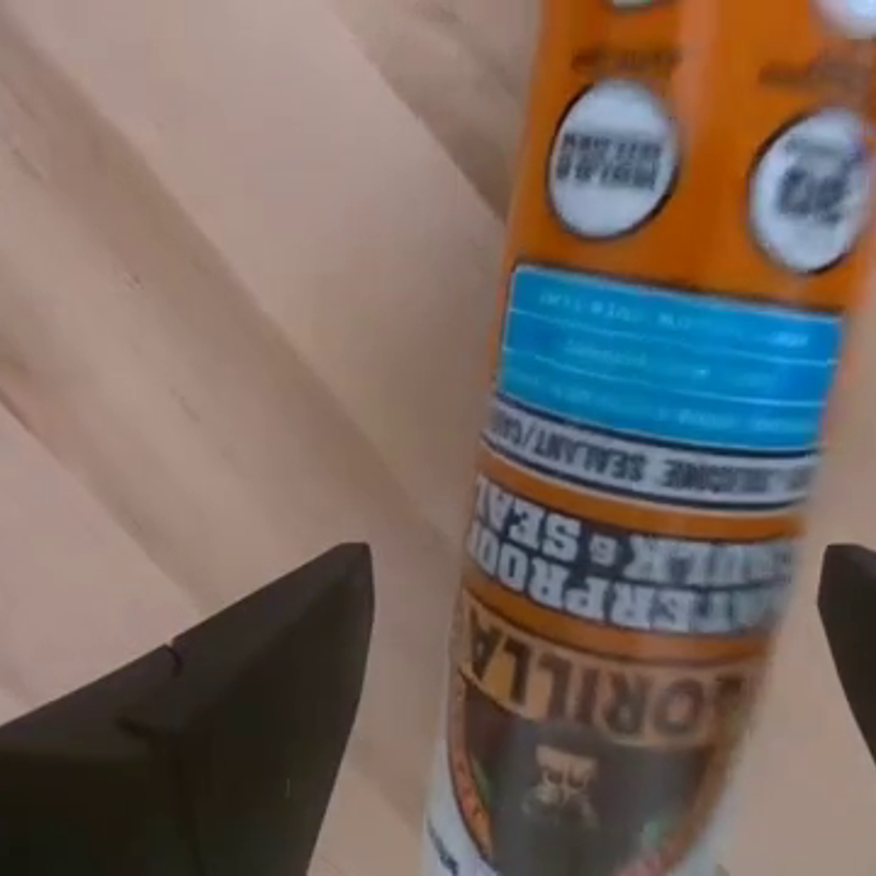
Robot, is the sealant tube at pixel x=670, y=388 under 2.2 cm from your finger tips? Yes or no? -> No.
